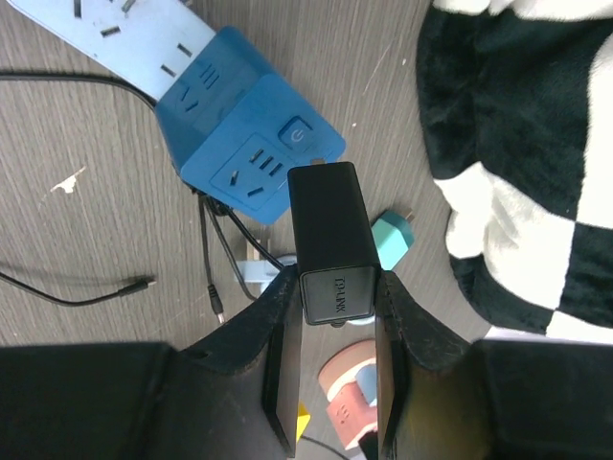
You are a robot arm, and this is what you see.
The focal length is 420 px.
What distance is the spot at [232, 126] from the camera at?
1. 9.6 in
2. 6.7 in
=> 2
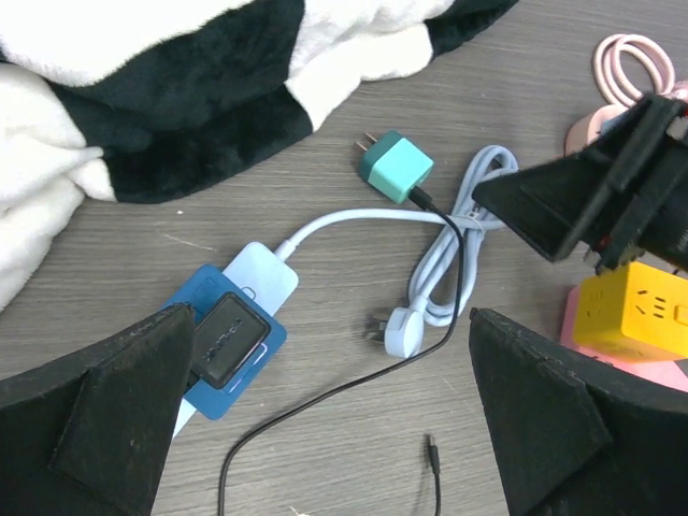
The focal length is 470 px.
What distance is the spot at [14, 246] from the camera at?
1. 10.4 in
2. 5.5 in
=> 1
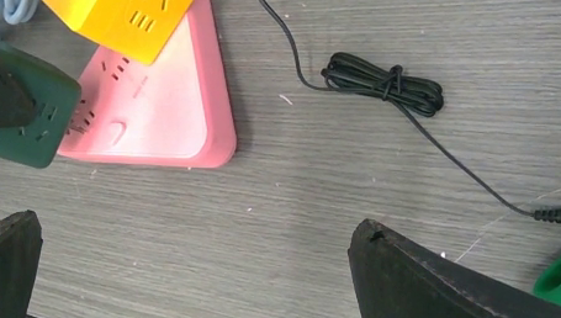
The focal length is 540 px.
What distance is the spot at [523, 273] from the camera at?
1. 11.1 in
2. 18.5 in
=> 1
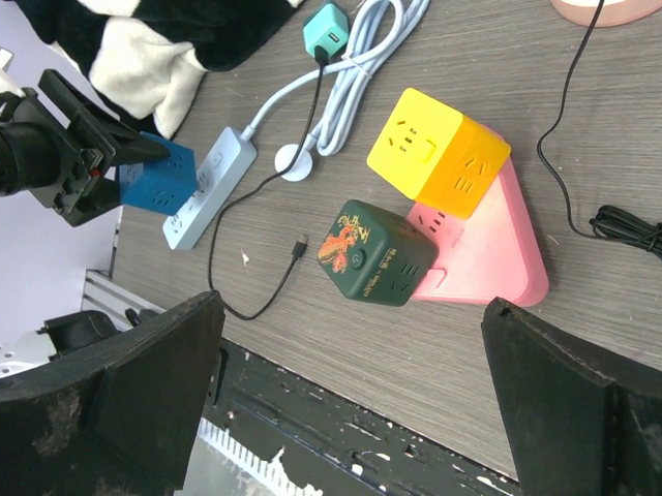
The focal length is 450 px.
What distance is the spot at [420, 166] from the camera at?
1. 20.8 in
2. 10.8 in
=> 2
